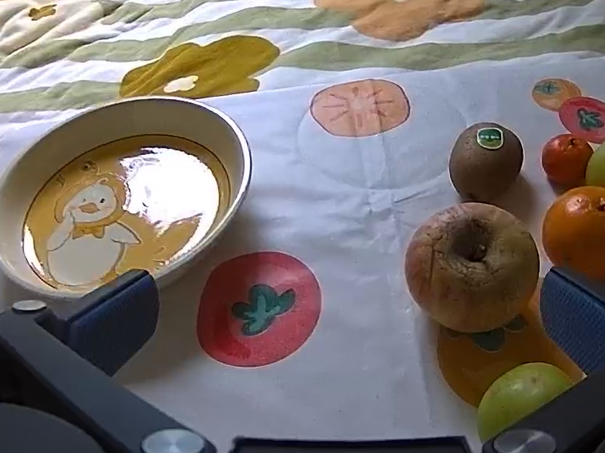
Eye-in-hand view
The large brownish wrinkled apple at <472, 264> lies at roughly 295 millimeters from the camera.
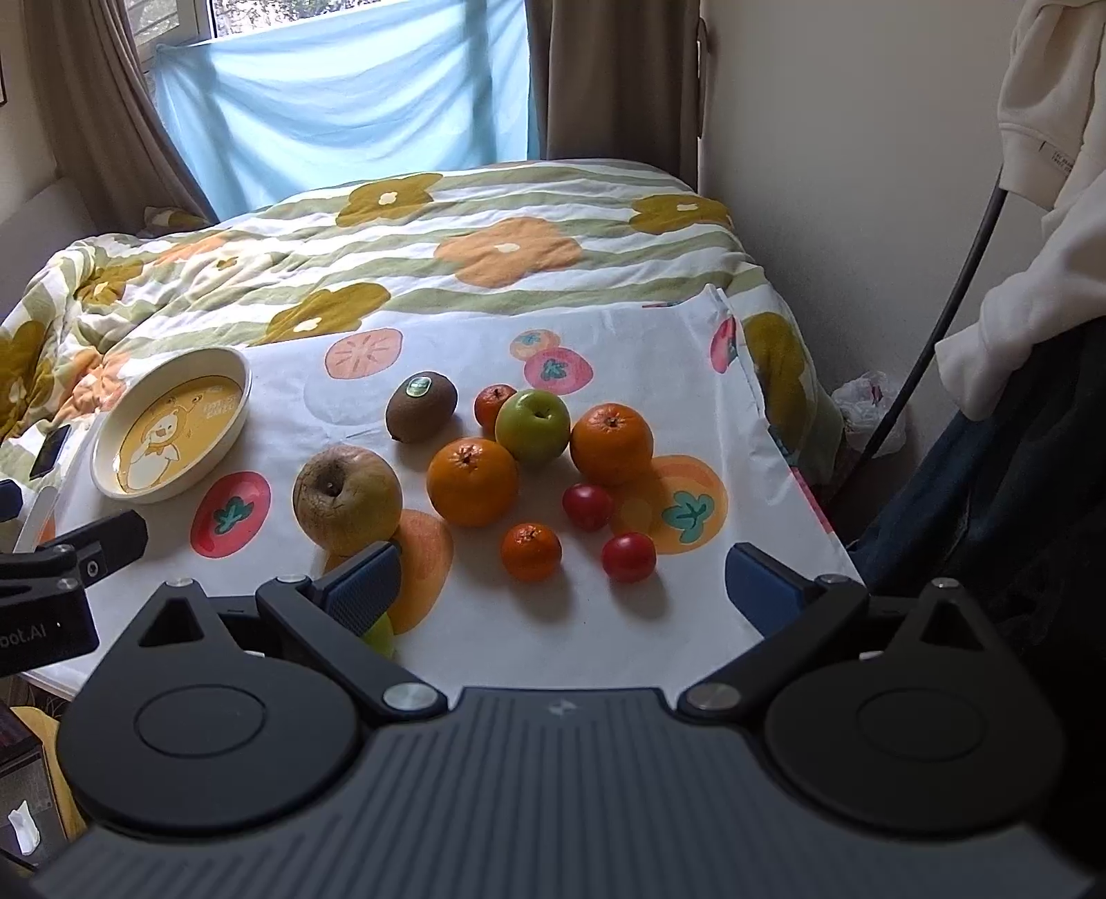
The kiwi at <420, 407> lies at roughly 374 millimeters from the camera.
